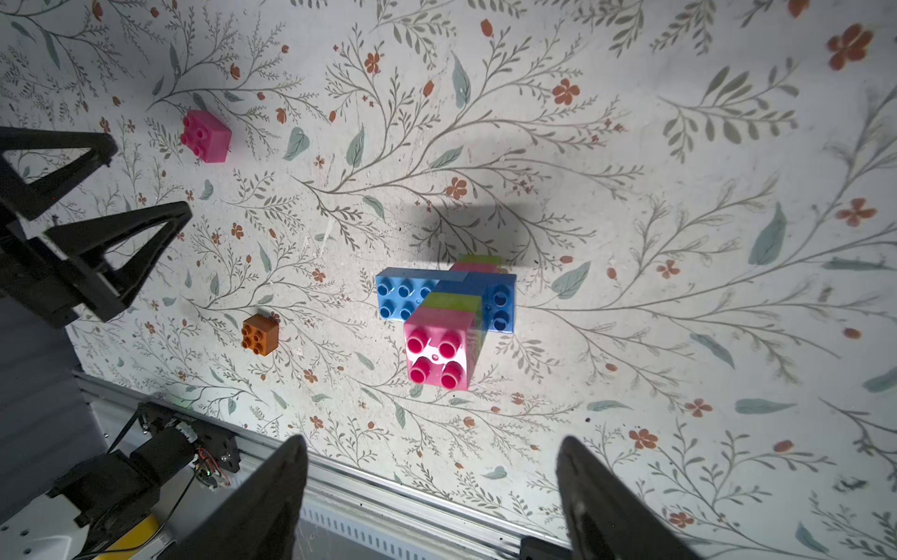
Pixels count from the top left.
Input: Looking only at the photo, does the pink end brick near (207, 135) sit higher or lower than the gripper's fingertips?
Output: higher
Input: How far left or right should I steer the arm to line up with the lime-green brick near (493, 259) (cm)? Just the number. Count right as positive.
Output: 4.4
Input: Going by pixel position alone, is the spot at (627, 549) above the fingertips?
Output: no
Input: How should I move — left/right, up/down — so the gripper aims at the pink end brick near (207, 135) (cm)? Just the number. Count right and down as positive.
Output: [-20.7, -6.7]
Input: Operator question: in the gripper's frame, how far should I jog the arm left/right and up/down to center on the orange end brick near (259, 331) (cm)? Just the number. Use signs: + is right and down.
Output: [-19.3, 11.6]
